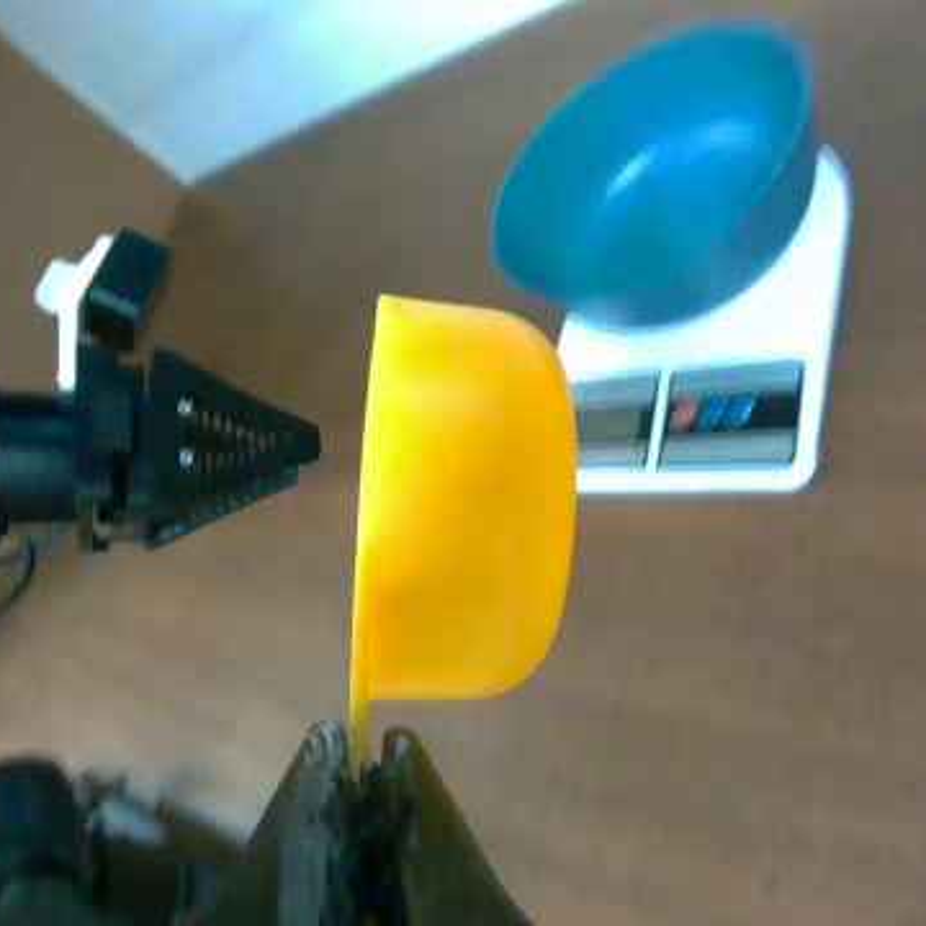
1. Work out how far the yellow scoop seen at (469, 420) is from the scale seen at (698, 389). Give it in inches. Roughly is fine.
14 in
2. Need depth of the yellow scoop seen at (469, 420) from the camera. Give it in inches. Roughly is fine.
4 in
